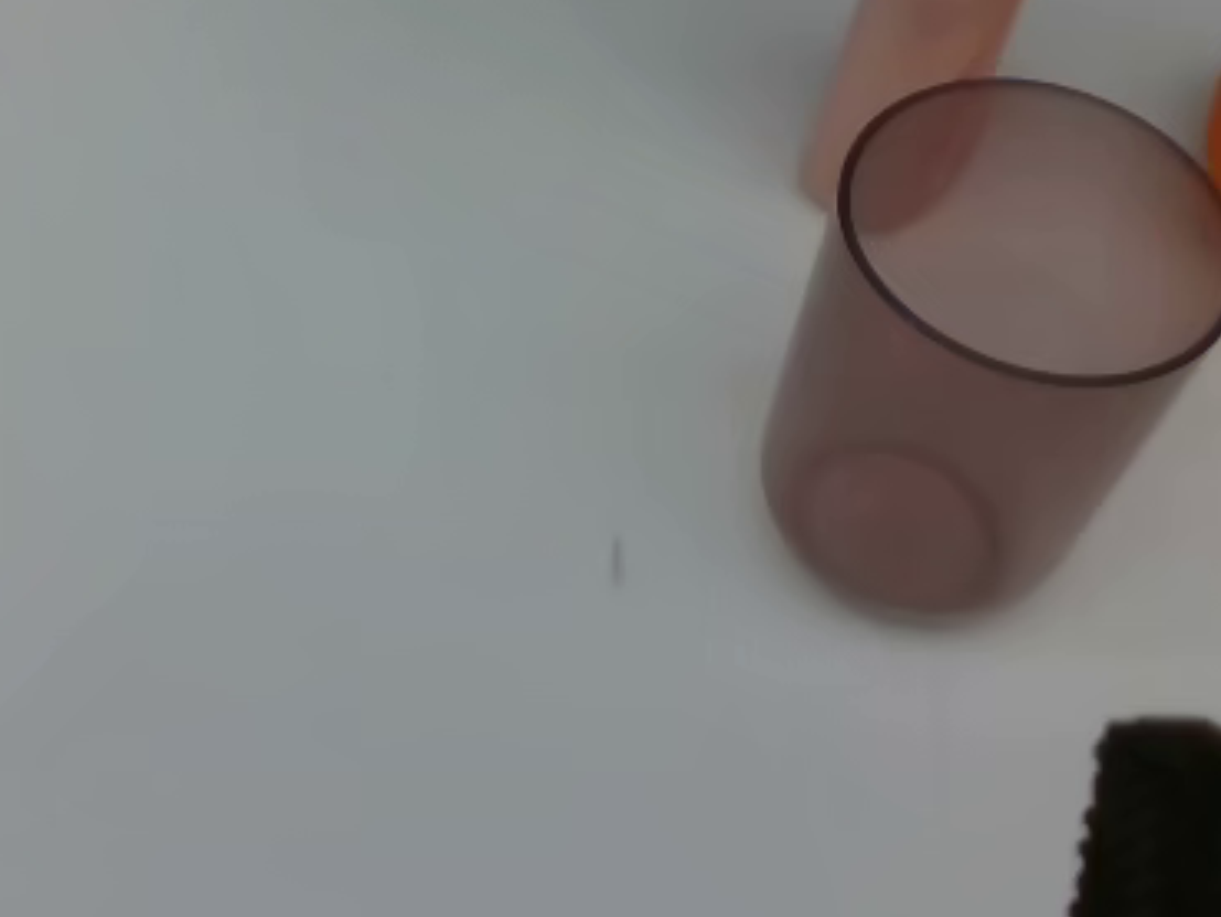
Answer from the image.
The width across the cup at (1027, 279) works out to 0.063 metres.
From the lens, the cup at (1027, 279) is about 0.380 metres away.
